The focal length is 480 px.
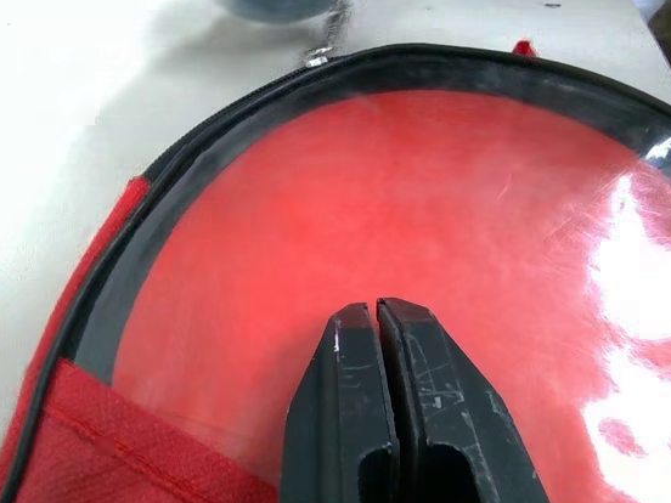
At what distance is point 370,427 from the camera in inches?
2.46

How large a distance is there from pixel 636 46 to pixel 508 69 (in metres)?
0.081

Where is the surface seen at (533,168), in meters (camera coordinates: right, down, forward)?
(0.057, -0.024, 0.139)

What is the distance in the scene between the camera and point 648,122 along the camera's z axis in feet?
0.467

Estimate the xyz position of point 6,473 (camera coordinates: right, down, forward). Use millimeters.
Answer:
(-62, 42, 87)

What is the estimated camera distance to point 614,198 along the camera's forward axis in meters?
0.134

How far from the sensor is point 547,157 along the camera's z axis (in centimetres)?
14.2

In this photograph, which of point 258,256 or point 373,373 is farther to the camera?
point 258,256

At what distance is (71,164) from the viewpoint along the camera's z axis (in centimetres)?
15.1

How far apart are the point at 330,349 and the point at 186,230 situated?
0.058 meters

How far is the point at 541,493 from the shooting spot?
5.6 cm

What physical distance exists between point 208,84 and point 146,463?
0.134 meters

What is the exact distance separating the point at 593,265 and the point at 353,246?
6.1 cm

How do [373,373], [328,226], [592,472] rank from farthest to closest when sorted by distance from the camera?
[328,226] > [592,472] > [373,373]

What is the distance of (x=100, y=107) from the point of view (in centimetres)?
16.8

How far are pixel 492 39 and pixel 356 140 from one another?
99mm

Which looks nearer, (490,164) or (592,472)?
(592,472)

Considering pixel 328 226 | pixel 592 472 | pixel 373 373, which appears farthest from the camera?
pixel 328 226

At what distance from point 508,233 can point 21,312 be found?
0.419ft

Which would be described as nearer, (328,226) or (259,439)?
(259,439)

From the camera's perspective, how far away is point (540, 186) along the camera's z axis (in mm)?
136

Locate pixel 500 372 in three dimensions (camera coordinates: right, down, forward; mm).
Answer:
(36, 27, 104)

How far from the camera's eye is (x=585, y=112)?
0.488ft
